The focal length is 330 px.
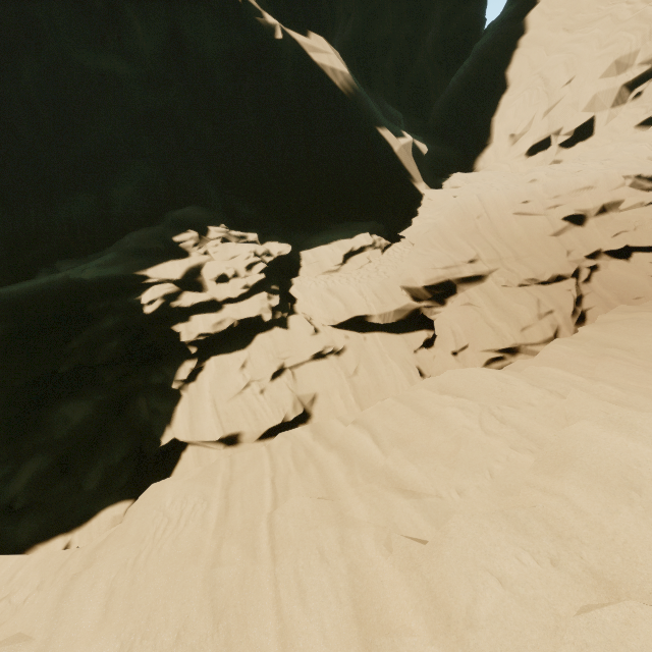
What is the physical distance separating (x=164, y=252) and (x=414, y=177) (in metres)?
14.6

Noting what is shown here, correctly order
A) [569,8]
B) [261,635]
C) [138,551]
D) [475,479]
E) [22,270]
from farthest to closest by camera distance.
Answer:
[569,8] → [22,270] → [138,551] → [475,479] → [261,635]

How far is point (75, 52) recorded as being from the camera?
1326cm

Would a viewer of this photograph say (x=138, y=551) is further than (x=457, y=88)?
No

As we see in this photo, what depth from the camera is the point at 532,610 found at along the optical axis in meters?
2.63

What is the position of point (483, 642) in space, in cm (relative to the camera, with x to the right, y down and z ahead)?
(122, 245, 253)

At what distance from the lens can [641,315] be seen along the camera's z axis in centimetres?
927

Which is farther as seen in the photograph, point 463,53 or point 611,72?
point 463,53

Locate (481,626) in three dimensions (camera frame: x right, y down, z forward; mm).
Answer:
(1240, 2394, 2602)

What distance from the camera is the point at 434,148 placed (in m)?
22.3

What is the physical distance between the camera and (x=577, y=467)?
3.42 meters

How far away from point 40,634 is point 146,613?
1.72 meters

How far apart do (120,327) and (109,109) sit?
36.4 ft

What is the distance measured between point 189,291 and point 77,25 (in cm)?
1123

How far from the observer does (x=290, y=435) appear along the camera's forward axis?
8.84 meters

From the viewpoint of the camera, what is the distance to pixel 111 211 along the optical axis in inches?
590

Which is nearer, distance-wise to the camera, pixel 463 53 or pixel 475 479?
pixel 475 479

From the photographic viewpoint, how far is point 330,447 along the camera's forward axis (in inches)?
294

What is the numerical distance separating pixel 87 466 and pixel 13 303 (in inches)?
256

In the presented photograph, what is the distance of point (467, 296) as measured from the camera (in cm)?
1322

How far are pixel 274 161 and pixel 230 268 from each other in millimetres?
7888

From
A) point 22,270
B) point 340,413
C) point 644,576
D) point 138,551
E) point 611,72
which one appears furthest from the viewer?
point 611,72

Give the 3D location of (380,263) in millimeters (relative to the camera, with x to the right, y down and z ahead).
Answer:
(2678, -3078, 16016)
